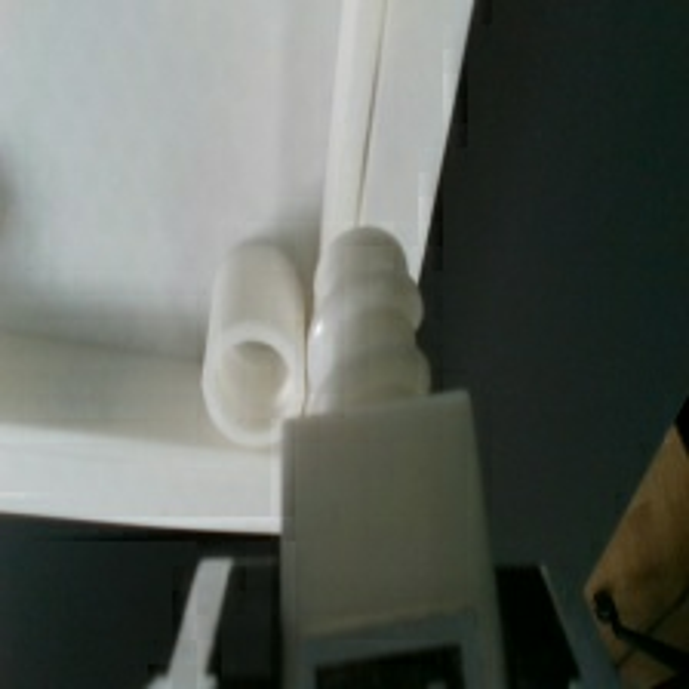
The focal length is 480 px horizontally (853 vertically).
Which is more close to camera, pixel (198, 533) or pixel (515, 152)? pixel (515, 152)
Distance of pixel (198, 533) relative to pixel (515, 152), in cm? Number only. 17
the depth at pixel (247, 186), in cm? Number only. 16
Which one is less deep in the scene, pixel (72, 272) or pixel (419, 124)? pixel (419, 124)
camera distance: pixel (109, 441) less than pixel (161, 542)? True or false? True
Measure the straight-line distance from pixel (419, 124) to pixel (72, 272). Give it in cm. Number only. 12
